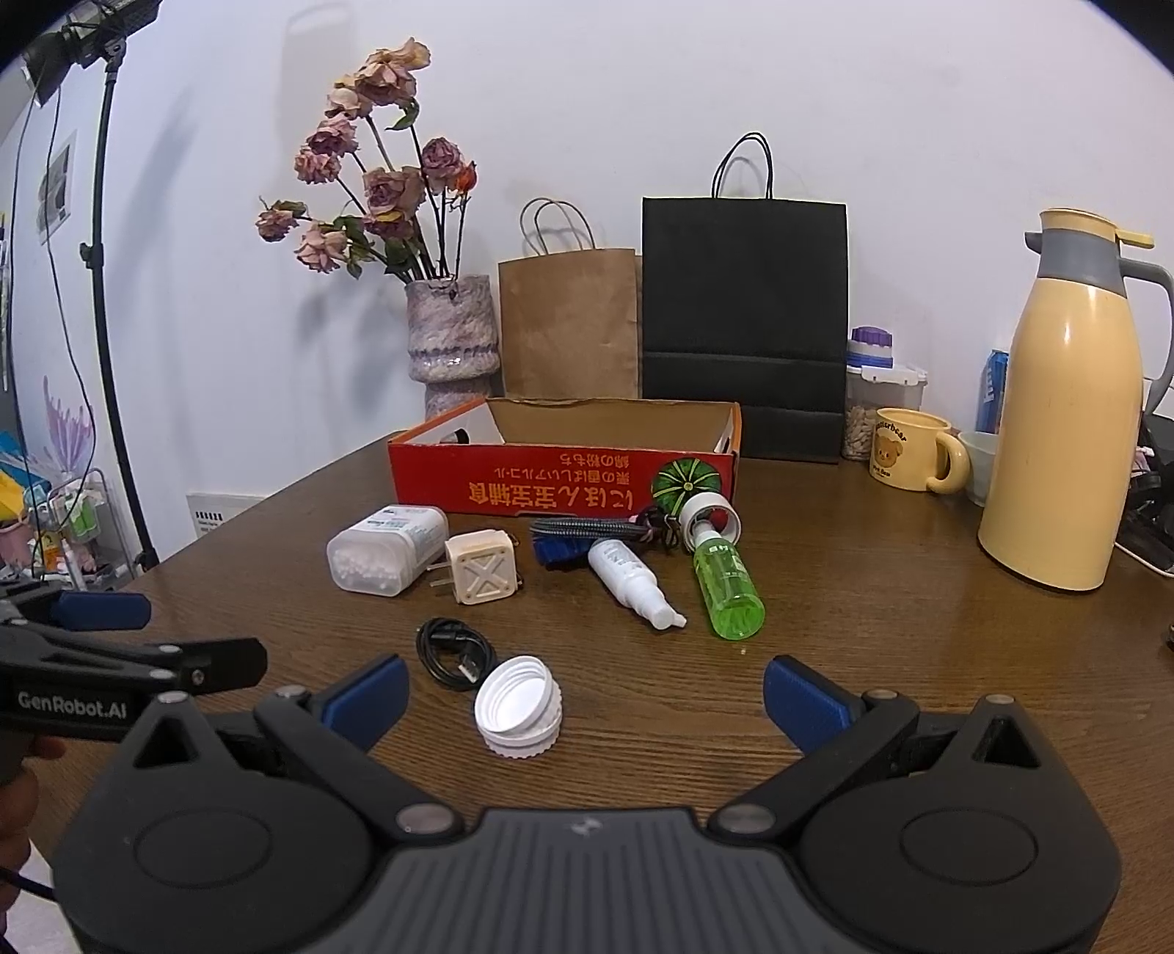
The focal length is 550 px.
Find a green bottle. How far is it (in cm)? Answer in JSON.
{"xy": [731, 597], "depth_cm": 30.7}
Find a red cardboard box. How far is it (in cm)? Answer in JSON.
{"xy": [499, 455], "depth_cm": 47.4}
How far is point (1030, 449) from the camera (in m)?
0.327
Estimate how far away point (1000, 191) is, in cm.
50.0
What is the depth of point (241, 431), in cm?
101.8
